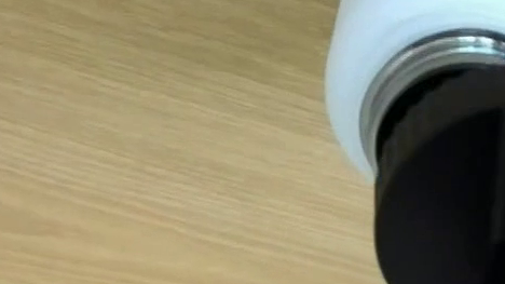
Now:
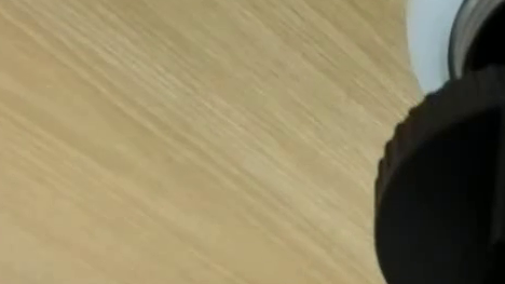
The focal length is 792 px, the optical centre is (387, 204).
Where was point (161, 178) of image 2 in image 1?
[254, 281]
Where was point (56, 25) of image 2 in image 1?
[122, 195]
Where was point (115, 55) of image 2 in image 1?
[176, 200]
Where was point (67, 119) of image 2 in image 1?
[162, 264]
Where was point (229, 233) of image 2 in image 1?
out of view
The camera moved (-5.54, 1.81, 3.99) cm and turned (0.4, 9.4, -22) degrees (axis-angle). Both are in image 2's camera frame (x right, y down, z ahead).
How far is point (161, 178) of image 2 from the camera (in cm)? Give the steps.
Same point in image 1: (254, 281)
Lens distortion: small
Corrected for the turn = (254, 281) rotated by (-0.4, -9.4, 22) degrees = (97, 207)
Parallax in x = 97 - 161 = -64 px
Pixels from centre = 97 - 387 = -290 px
Depth = (focal length * move right - pixels from centre * move ahead) / parallax = (792 * (-5.54) - (-290) * 3.99) / (-64) = (-4387.68 - (-1157.1)) / (-64) = -3230.58 / (-64) = 50.5 cm
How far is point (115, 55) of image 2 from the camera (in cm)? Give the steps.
Same point in image 1: (176, 200)
Lens distortion: small
Corrected for the turn = (176, 200) rotated by (-0.4, -9.4, 22) degrees = (50, 96)
Parallax in x = 50 - 115 = -65 px
Pixels from centre = 50 - 387 = -337 px
Depth = (focal length * move right - pixels from centre * move ahead) / parallax = (792 * (-5.54) - (-337) * 3.99) / (-65) = (-4387.68 - (-1344.63)) / (-65) = -3043.05 / (-65) = 46.8 cm
